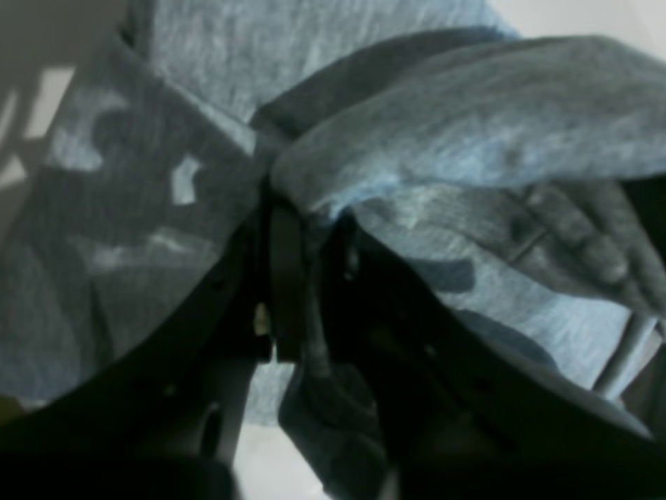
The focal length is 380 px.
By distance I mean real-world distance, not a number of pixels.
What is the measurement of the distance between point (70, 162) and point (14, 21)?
0.139ft

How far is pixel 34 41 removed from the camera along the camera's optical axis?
0.371ft

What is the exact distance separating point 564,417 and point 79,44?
15.1cm

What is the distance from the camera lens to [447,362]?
0.207 feet

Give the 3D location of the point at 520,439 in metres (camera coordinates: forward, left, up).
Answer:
(0.049, -0.025, -0.025)

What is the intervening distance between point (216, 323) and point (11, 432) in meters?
0.031

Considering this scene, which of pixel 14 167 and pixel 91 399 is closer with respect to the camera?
pixel 91 399

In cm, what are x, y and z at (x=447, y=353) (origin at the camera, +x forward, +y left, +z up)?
(6.5, -1.9, -1.8)

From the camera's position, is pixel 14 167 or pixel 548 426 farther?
pixel 14 167

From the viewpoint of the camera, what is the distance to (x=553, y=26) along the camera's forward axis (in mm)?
129

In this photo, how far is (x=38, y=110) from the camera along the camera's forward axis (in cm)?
12.0

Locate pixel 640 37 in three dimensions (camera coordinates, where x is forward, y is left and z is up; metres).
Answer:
(0.133, -0.109, 0.075)

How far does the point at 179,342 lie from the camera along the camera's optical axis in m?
0.066

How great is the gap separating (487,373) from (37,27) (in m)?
0.150

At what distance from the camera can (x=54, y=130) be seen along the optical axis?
0.386ft

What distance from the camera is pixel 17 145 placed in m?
0.123

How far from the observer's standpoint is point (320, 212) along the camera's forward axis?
9.8 centimetres

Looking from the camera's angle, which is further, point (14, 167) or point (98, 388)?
point (14, 167)

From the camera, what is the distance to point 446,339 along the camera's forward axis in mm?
67
